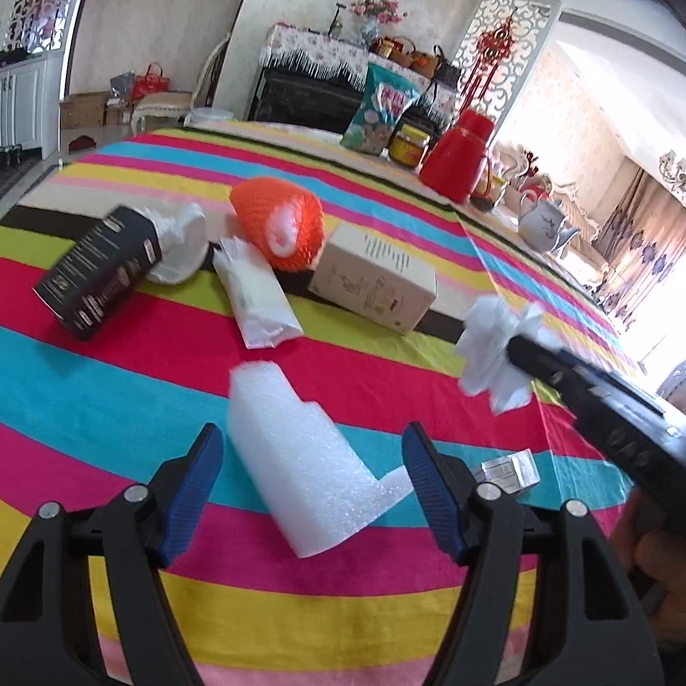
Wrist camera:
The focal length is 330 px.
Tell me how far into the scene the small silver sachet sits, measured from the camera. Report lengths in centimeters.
About 19.7 cm

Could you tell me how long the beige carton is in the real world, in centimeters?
About 9.7 cm

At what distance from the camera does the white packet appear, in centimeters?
About 22.0 cm

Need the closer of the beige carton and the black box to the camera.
The black box

